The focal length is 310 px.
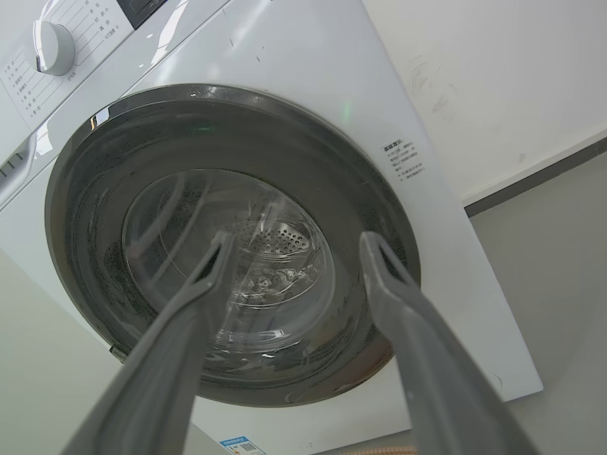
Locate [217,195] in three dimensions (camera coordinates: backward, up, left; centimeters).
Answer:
(-41.6, 4.3, 11.6)

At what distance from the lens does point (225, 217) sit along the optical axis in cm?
43.9

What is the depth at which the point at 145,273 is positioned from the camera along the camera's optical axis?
46.0 cm

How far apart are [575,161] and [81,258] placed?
1164 millimetres

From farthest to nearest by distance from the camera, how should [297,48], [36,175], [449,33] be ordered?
[449,33]
[36,175]
[297,48]

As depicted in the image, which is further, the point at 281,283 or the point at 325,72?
the point at 281,283

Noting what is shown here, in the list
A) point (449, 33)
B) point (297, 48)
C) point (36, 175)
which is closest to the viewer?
point (297, 48)

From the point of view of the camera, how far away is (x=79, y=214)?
0.390 metres

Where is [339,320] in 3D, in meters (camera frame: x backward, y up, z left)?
(-0.438, -0.130, -0.049)

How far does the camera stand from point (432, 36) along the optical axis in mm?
765

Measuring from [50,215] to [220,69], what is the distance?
0.290m

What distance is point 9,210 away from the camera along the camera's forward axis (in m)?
0.440

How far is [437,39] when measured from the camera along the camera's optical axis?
76.7cm

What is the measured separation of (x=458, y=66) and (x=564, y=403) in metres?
0.749

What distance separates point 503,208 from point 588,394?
56.2 centimetres

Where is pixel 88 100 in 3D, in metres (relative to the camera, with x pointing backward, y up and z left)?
(-0.381, 0.162, 0.274)

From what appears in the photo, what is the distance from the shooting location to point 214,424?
0.618m

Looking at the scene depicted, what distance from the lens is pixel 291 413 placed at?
575mm

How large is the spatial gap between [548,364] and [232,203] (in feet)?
1.951

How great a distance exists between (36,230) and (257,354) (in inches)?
14.96

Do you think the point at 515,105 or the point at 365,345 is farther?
the point at 515,105

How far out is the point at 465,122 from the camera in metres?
0.851

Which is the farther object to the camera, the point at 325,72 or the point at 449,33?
the point at 449,33
